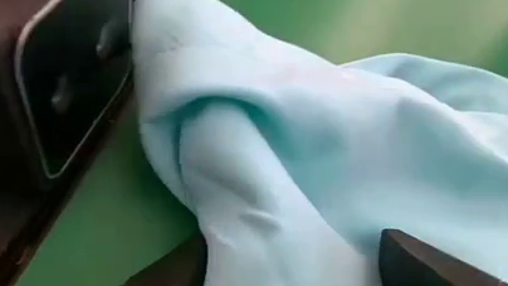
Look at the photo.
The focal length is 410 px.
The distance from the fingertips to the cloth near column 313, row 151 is 30 mm.
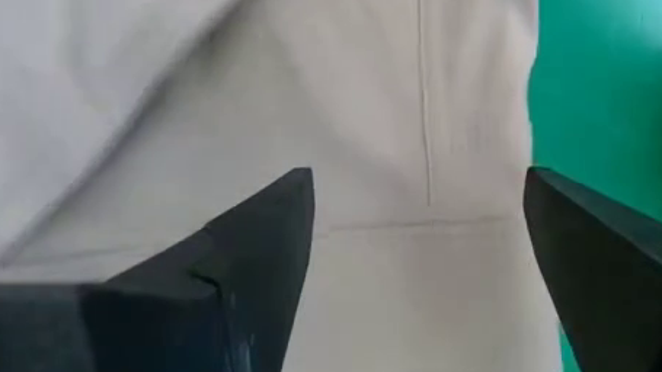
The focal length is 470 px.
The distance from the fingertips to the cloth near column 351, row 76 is 54 mm.
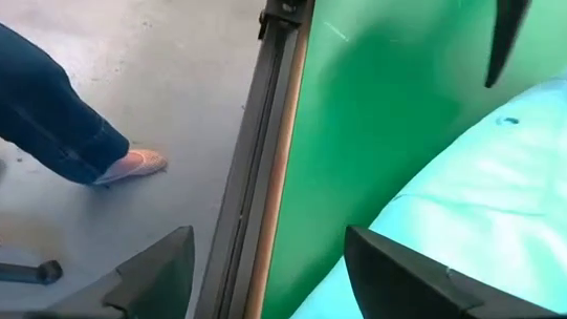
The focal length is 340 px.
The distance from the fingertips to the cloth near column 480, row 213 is 90 mm.
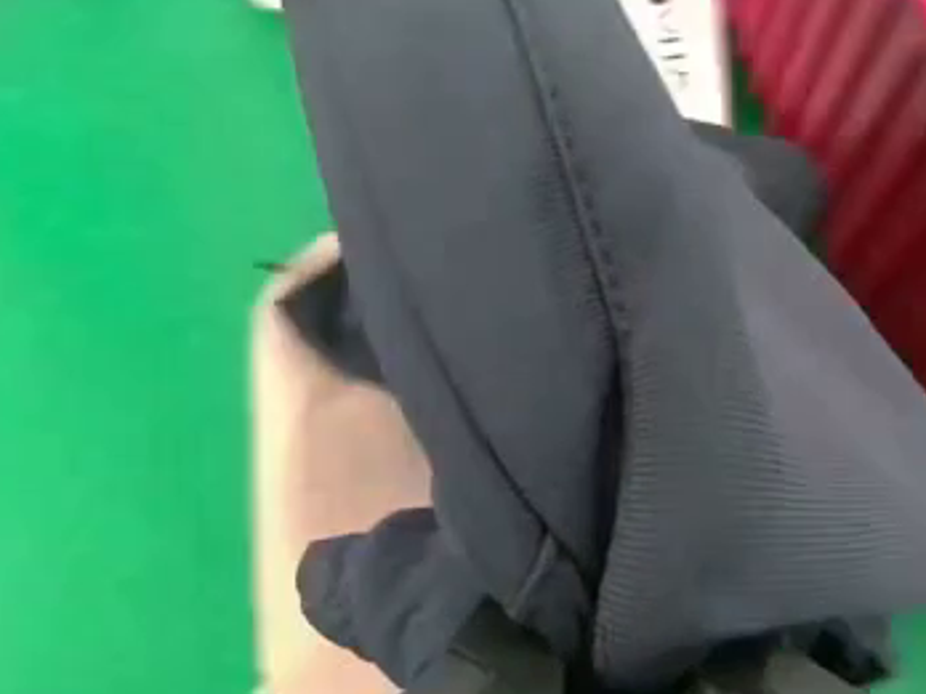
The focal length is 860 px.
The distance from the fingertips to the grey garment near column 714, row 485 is 34 mm.
